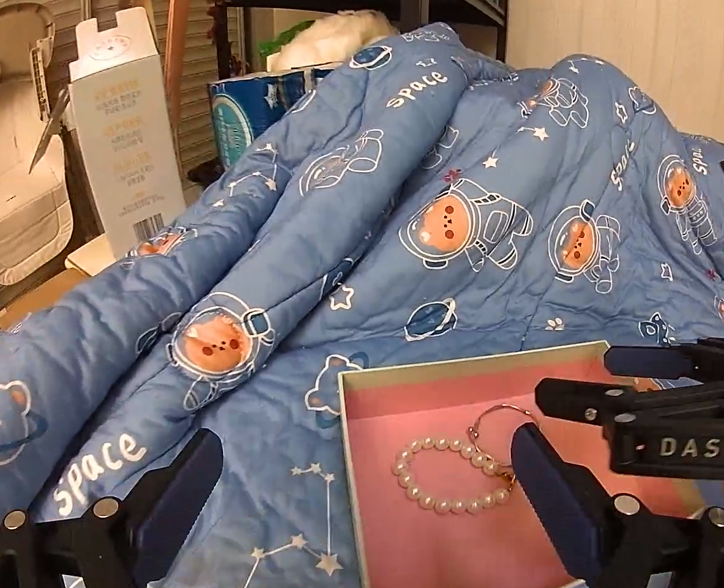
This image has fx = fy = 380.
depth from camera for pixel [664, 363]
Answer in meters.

Somewhere near 0.161 m.

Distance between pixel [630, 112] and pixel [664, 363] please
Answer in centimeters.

It comes to 31.3 cm.

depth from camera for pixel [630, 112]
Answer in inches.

Looks like 12.0 in.

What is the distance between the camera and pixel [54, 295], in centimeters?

Roughly 39.6 cm from the viewpoint.

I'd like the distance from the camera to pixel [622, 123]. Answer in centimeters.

30.5 cm.

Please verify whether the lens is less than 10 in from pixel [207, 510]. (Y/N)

Y

